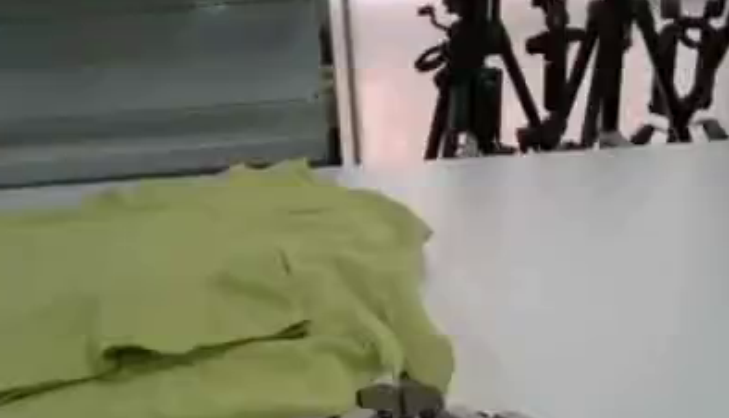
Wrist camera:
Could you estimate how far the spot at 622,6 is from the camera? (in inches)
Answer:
45.0
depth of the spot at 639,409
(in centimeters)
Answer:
28.8
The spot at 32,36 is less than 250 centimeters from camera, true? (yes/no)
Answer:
yes
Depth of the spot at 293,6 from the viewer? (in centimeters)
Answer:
113.2
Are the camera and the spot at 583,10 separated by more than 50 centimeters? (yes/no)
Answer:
yes
